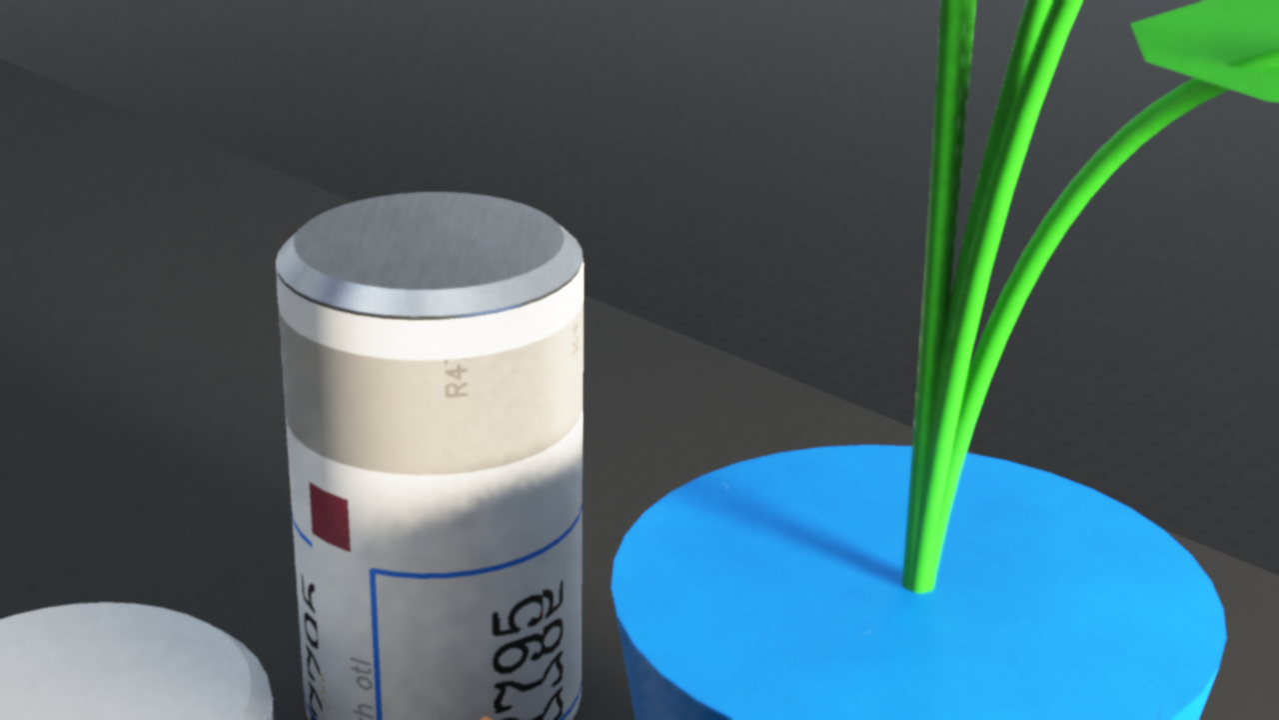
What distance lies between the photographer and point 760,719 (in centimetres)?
30.5

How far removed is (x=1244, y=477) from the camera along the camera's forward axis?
2404mm

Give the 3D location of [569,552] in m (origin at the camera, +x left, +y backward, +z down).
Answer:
(0.016, -0.438, 0.043)

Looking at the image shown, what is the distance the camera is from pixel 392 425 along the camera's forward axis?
402 millimetres

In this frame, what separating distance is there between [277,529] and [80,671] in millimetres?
130

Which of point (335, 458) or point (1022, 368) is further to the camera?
point (1022, 368)

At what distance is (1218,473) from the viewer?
2412mm

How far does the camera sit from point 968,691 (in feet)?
1.03

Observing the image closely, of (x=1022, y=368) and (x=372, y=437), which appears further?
(x=1022, y=368)

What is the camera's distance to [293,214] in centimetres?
77.4

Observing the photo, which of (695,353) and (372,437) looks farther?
(695,353)

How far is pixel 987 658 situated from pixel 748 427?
291 mm

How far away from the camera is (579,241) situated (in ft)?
10.13

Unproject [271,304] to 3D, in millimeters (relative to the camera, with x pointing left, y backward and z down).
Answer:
(131, -692, -20)

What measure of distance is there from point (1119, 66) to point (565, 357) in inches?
150.09

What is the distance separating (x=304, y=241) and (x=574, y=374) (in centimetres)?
6.4

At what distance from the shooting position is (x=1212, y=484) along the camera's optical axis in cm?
238.6

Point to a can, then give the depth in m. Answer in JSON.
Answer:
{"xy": [436, 458], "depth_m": 0.405}
